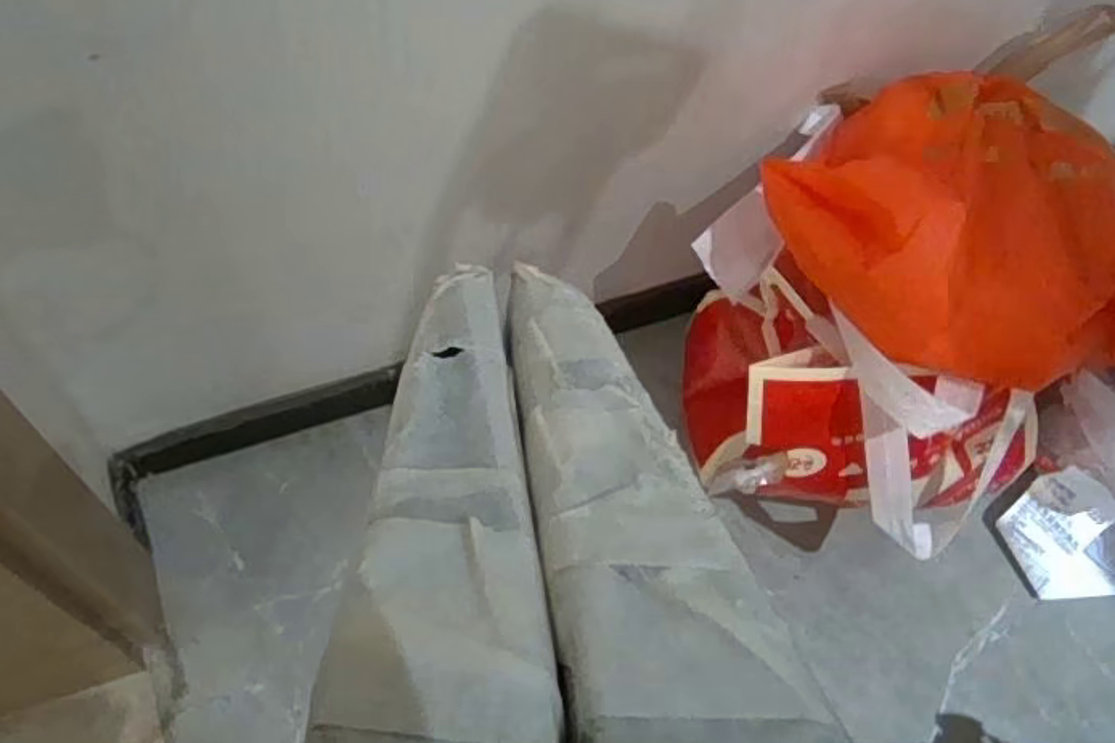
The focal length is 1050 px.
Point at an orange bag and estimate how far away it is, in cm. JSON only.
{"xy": [961, 221], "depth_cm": 56.1}
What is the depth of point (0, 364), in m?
0.66
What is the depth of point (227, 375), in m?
0.77
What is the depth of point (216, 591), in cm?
80.0
